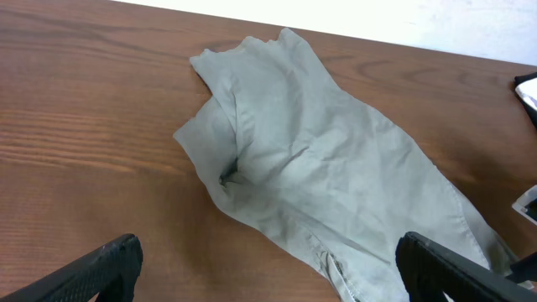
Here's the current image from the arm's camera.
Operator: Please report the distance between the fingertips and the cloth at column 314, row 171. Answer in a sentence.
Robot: The gap from the gripper tips to the cloth at column 314, row 171 is around 28.6 cm.
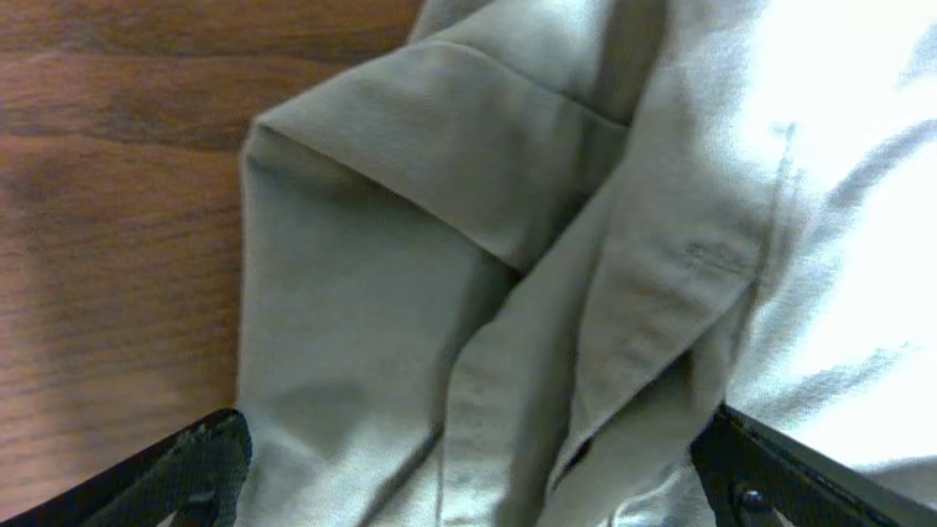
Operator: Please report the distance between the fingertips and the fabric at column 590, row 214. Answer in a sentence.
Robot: The gap from the gripper tips to the fabric is around 4.9 cm.
